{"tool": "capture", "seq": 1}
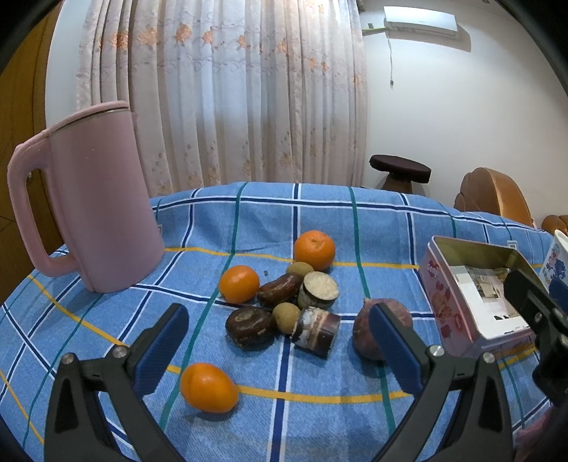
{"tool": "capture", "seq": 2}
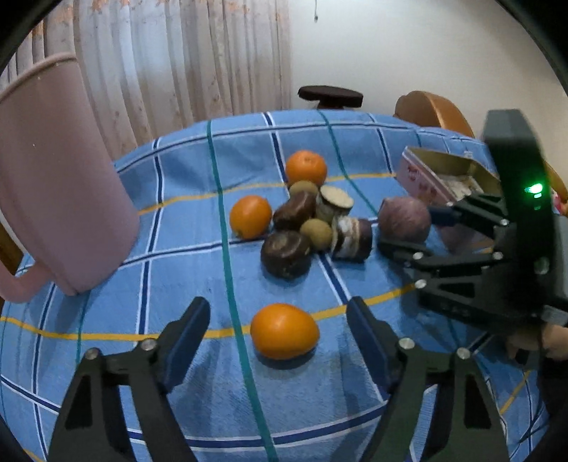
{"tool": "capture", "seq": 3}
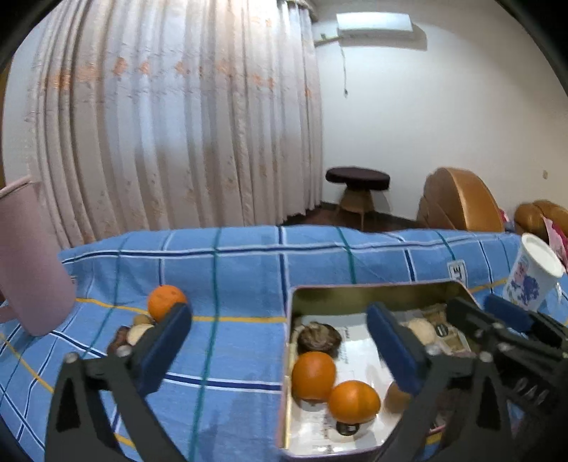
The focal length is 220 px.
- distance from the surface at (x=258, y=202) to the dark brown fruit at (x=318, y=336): 145.6 cm
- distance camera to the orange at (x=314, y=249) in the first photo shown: 22.7 cm
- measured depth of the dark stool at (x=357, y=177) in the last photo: 168.6 cm
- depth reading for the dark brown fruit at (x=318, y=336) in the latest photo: 17.5 cm
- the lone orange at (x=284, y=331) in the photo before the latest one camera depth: 11.0 cm
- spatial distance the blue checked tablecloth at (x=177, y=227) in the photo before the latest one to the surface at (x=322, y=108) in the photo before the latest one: 196.9 cm
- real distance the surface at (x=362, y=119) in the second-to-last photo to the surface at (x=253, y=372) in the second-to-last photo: 33.2 cm
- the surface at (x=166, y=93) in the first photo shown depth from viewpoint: 65.5 cm
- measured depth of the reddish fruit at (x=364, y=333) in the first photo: 14.0 cm
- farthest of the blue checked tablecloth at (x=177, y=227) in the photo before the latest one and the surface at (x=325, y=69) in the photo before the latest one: The surface at (x=325, y=69) in the photo before the latest one
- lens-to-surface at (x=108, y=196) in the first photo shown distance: 17.3 cm
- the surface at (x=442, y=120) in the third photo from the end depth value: 148.5 cm
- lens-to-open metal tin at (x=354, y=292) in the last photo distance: 19.9 cm
